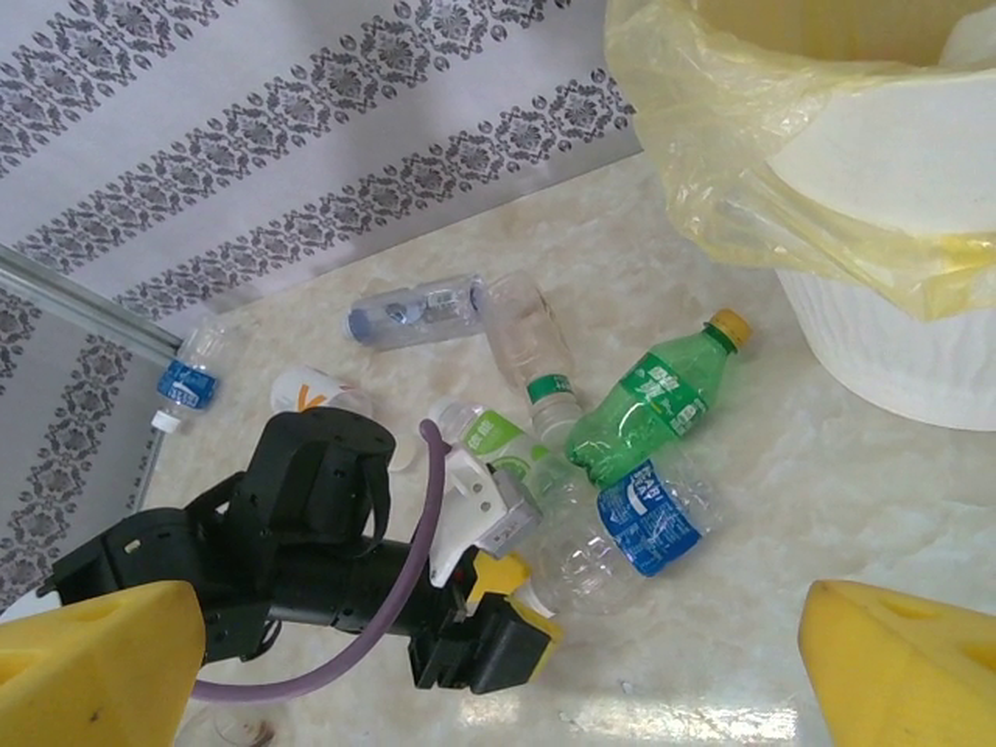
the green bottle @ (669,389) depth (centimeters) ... 42.7
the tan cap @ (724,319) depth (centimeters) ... 44.1
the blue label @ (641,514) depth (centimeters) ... 39.5
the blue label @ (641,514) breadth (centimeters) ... 4.5
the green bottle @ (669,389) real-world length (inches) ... 6.1
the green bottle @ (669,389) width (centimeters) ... 5.9
